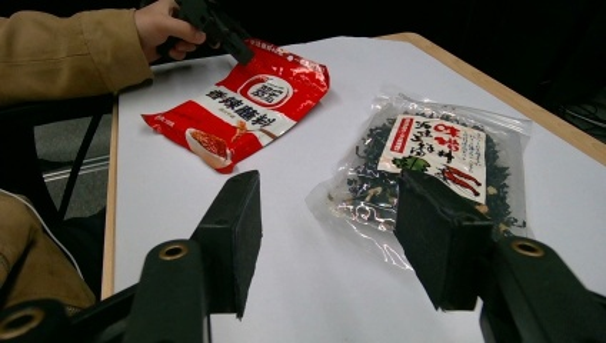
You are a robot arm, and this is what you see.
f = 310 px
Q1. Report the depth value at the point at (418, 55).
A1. 54.3 cm.

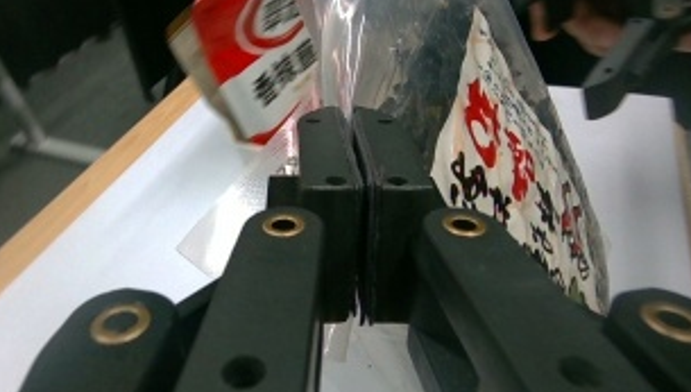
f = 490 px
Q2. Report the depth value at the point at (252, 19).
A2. 37.7 cm.

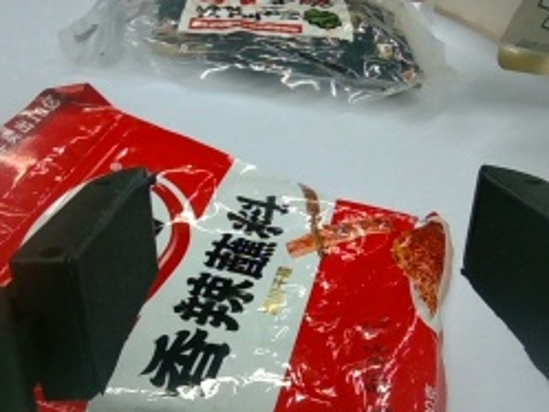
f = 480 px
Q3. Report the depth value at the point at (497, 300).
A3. 9.6 cm.

